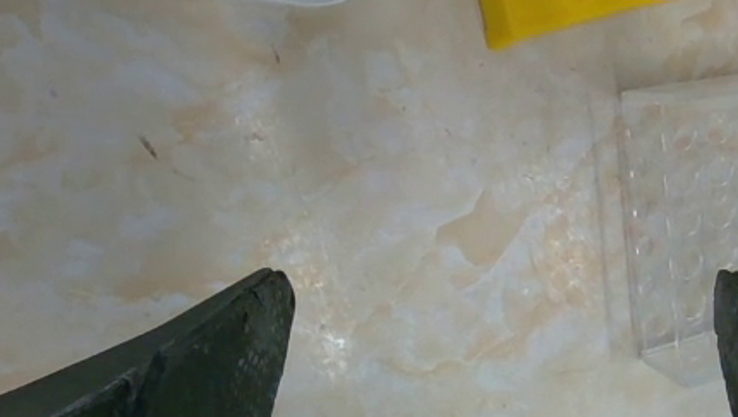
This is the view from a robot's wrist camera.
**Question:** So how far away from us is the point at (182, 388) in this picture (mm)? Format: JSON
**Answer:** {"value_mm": 106}

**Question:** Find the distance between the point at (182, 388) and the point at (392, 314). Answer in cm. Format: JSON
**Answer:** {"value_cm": 21.0}

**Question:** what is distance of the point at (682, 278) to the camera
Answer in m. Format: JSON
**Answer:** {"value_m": 0.342}

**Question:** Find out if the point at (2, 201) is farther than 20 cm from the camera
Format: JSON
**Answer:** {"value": true}

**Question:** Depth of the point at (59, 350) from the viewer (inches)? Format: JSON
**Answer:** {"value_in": 11.2}

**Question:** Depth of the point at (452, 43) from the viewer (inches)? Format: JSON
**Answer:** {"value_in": 11.8}

